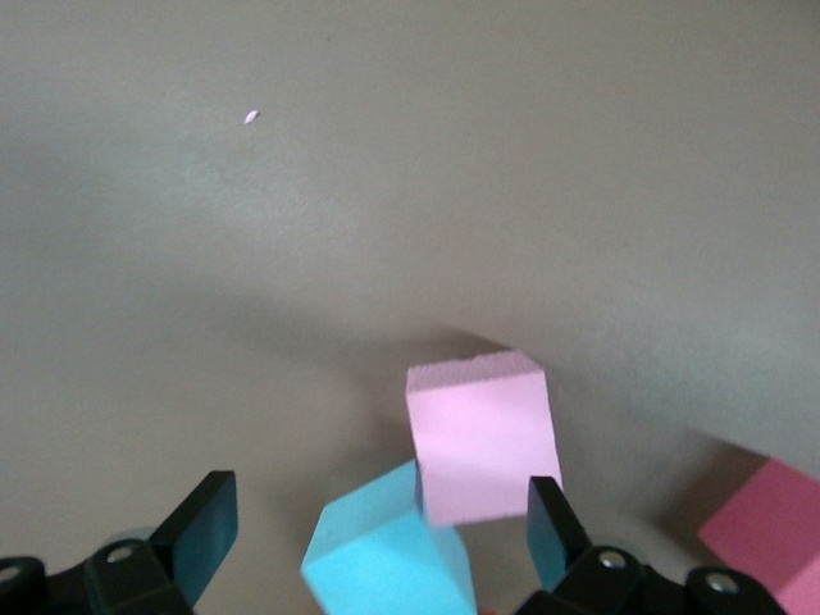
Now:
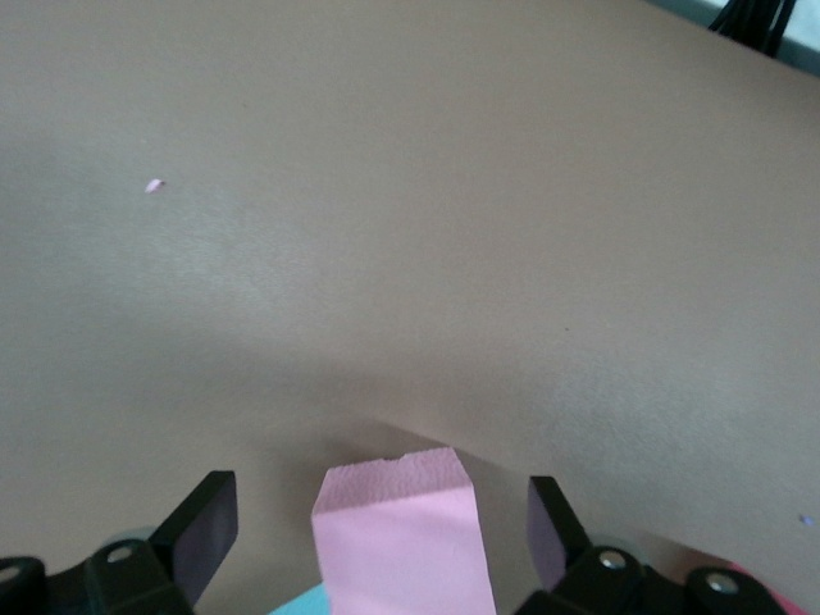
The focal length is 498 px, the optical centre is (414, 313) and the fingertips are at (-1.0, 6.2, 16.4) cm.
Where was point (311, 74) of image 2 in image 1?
[389, 6]
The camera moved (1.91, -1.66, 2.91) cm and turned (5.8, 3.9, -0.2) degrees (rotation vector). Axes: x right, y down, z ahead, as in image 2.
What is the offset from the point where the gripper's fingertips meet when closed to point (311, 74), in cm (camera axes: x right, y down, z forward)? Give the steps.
In image 1: (389, 6)
Lens distortion: small
Corrected for the turn = (389, 6) rotated by (-5.8, -3.9, 0.2) degrees = (358, 70)
Shift in x = 358 - 311 = 47 px
Pixels from centre = 358 - 414 = -56 px
Depth = (focal length × move right - pixels from centre × move ahead) / shift = (498 × 1.91 - (-56) × 2.91) / 47 = (951.18 - (-162.96)) / 47 = 1114.14 / 47 = 23.7 cm
Right of the camera = (x - centre x) × depth / focal length = (311 - 414) × 23.7 / 498 = -4.9 cm
Down from the camera = (y - centre y) × depth / focal length = (74 - 313) × 23.7 / 498 = -11.4 cm
Offset = (right, down, depth) - fingertips = (-4.9, -11.4, 23.7) - (-1.0, 6.2, 16.4) = (-3.9, -17.6, 7.3) cm
Between the fingers? no
